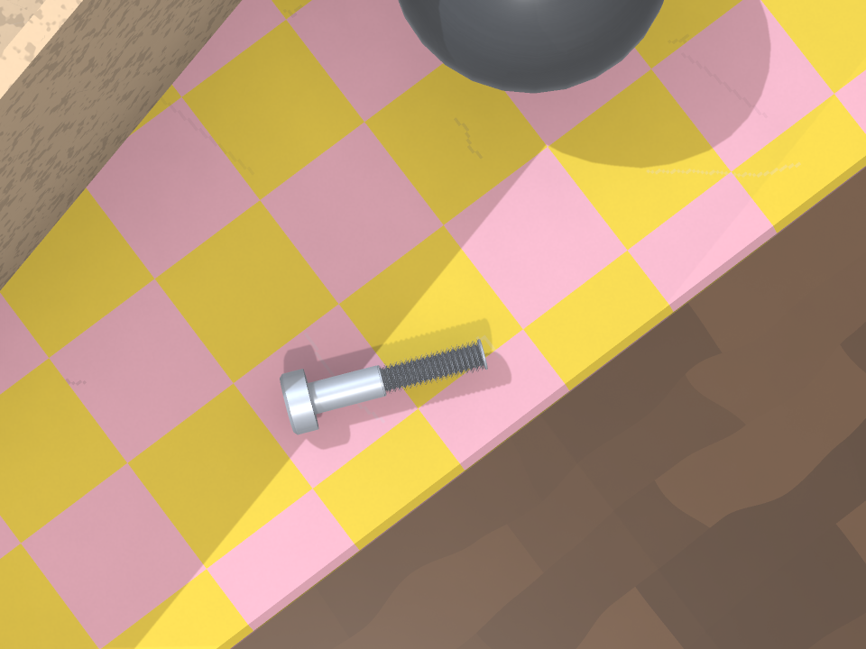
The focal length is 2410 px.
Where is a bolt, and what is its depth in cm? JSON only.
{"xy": [369, 383], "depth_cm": 57.8}
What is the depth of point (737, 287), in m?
1.23
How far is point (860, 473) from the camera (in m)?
1.22
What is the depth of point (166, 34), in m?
0.56
